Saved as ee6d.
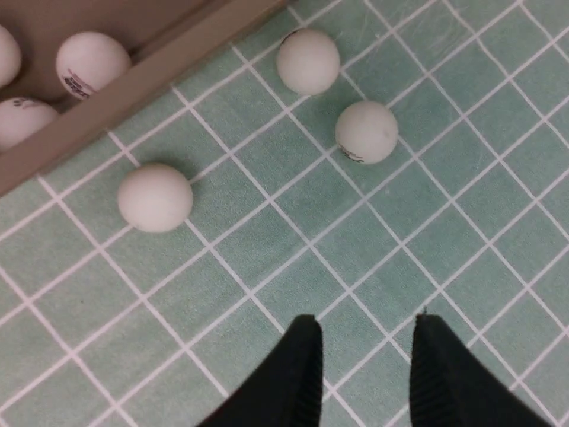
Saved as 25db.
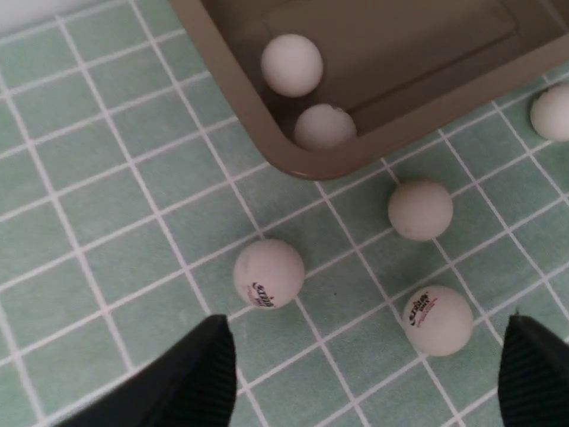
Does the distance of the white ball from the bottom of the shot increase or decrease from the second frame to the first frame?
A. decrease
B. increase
B
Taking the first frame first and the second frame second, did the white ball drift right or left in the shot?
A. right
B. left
A
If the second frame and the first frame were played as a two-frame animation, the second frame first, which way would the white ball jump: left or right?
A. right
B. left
B
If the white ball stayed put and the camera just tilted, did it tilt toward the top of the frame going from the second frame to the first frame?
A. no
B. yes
A
